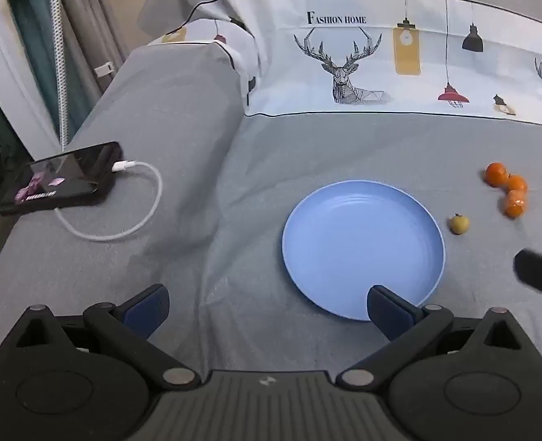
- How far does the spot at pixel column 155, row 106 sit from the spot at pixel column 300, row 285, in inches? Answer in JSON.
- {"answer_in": 10.9}
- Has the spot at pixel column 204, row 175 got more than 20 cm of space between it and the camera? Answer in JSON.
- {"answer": true}
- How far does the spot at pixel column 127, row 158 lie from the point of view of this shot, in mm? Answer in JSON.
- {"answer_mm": 280}
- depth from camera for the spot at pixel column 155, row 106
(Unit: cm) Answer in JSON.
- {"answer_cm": 34.2}
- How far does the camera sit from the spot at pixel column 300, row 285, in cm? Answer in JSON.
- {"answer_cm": 32.4}
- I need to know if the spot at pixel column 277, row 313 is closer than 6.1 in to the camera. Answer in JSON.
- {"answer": false}
